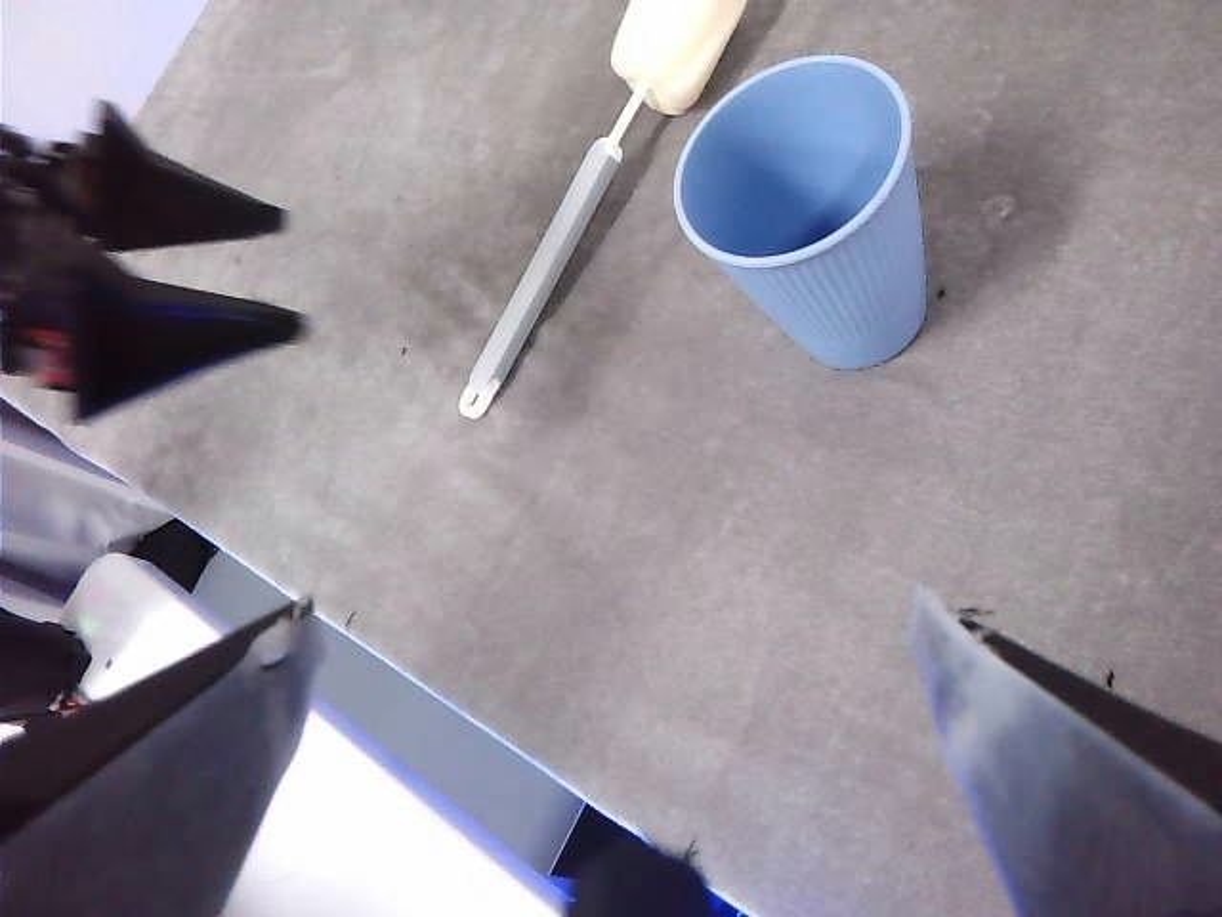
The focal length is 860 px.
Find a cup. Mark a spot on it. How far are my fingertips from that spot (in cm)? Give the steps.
Where the fingertips would meet: pixel (625, 622), depth ~ 13.4 cm
Cup: pixel (810, 191), depth ~ 35.5 cm
Ahead = object depth - fingertip depth = 35.5 - 13.4 = 22.1 cm
Right of the fingertips ~ 7.6 cm
Down from the fingertips ~ -13.4 cm
Straight-line distance = sqrt(ahead**2 + right**2 + down**2) = sqrt(22.1**2 + 7.6**2 + (-13.4)**2) = 26.9 cm
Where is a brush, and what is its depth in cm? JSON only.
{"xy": [545, 268], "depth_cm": 46.6}
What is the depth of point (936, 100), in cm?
39.7
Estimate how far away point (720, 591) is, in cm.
36.1
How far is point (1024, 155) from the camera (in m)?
0.367
